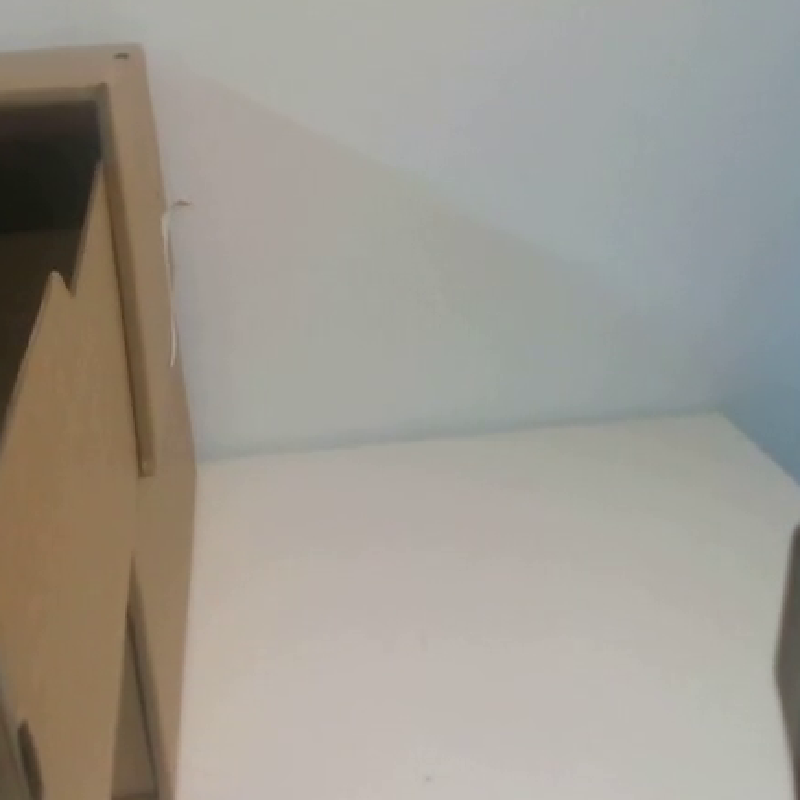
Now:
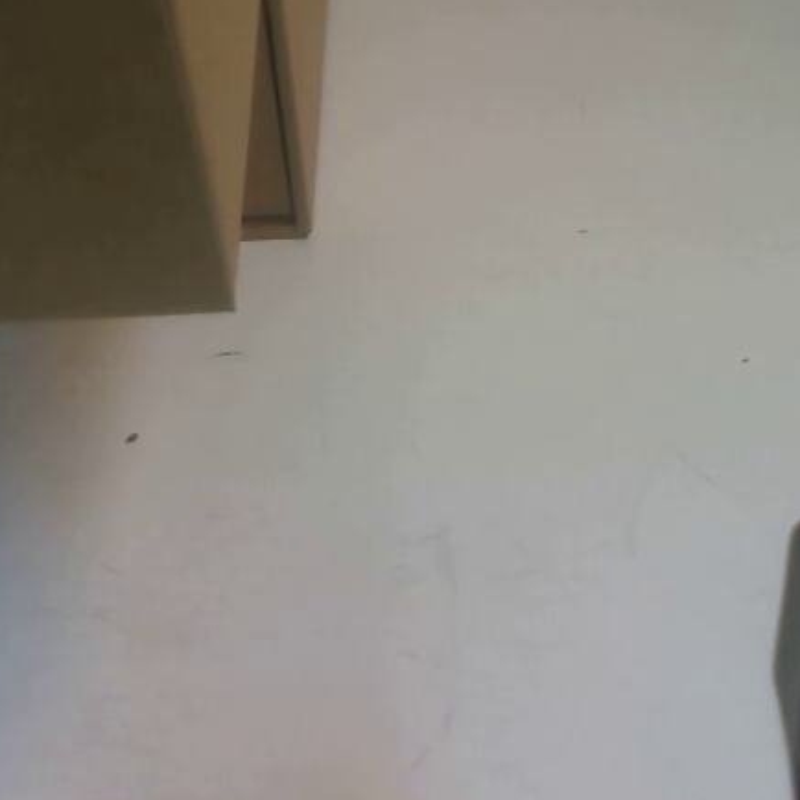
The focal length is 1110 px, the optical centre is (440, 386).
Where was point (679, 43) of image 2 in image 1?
[501, 567]
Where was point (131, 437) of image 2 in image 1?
out of view
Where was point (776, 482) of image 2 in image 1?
out of view
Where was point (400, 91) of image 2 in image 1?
[258, 636]
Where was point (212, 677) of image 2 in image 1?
out of view
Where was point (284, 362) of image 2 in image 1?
out of view
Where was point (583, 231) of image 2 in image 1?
[427, 777]
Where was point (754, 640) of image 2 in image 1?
out of view
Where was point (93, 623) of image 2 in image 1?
out of view
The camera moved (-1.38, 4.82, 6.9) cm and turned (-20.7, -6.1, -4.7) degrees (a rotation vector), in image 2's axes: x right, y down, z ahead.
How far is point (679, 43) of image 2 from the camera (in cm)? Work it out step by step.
Same point in image 1: (501, 567)
Lens distortion: small
Corrected for the turn = (501, 567) rotated by (20.7, 6.1, 4.7) degrees = (624, 171)
Parallax in y = 171 - 43 = 128 px
Pixels from centre = 171 - 386 = -215 px
Depth = (focal length · move down - pixels from centre · move ahead) / parallax = (1110 · 4.82 - (-215) · 6.9) / 128 = (5350.2 - (-1483.5)) / 128 = 6833.7 / 128 = 53.4 cm
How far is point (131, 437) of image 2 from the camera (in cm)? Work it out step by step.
Same point in image 1: out of view, so can't triangulate
Depth ≈ 34.3 cm
